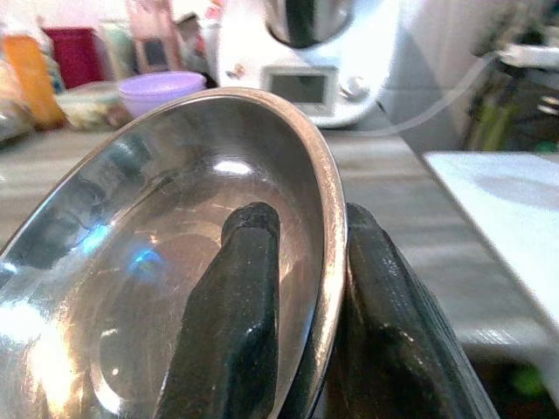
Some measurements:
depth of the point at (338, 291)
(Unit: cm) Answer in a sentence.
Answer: In this image, the depth of the point at (338, 291) is roughly 6.8 cm.
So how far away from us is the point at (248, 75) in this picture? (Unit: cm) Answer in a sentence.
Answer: The distance between the lens and the point at (248, 75) is 55.3 cm.
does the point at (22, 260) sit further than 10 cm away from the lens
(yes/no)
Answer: Yes
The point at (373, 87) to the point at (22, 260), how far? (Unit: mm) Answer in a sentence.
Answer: Going straight from the point at (373, 87) to the point at (22, 260) covers 472 mm.
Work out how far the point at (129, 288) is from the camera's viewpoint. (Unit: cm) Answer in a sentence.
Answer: The distance from the camera to the point at (129, 288) is 16.0 cm.
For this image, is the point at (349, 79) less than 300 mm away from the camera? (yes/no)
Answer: No
